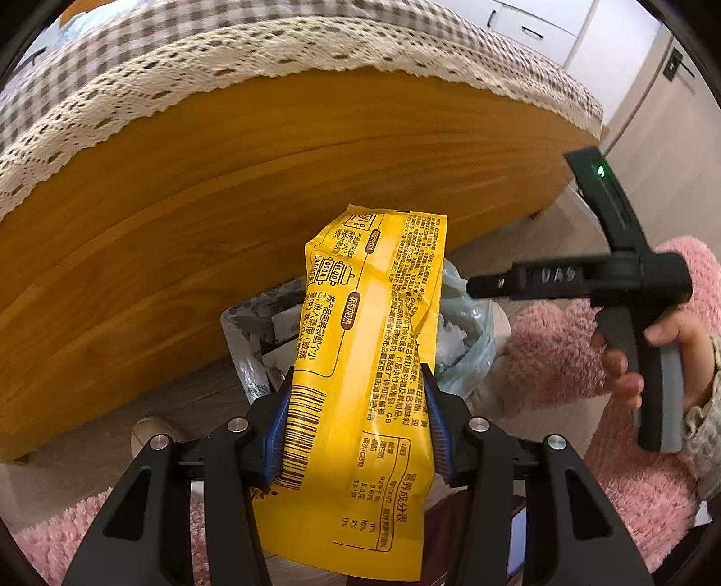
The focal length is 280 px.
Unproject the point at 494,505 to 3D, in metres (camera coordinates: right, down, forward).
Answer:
(0.031, 0.045, 0.044)

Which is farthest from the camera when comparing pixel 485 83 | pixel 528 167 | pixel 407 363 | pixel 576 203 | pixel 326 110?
pixel 576 203

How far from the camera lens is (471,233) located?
48.1 centimetres

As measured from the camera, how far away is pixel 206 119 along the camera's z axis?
0.330ft

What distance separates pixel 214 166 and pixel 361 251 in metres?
0.10

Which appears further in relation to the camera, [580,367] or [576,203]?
[576,203]

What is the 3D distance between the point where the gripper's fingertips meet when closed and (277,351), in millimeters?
230

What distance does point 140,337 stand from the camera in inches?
8.28

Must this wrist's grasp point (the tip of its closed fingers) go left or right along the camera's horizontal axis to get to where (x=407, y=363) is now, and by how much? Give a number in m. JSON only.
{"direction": "right", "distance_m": 0.020}

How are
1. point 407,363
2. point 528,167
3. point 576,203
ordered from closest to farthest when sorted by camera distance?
point 407,363
point 528,167
point 576,203

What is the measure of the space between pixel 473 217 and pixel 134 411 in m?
0.66

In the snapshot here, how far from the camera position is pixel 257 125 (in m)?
0.12

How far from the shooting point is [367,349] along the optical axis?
0.11 m

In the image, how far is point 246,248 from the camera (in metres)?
0.21

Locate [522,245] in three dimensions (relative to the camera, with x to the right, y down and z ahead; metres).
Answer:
(0.472, -0.164, 0.677)

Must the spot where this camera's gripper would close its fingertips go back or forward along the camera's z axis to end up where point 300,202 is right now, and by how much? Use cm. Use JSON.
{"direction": "forward", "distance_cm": 6.6}

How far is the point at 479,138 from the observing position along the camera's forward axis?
0.23m

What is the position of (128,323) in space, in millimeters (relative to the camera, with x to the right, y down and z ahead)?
(-202, 18, 183)

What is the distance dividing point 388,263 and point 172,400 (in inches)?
16.72

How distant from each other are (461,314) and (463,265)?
31.5 centimetres

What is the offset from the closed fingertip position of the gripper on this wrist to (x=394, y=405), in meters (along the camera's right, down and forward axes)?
(0.014, 0.003, -0.034)

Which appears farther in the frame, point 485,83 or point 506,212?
point 506,212

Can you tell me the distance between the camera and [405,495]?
78 millimetres

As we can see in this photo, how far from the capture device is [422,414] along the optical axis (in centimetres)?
9.3

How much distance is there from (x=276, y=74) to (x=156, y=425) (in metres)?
0.44

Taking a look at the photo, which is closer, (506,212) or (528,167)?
(528,167)

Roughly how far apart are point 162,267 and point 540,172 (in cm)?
58.7
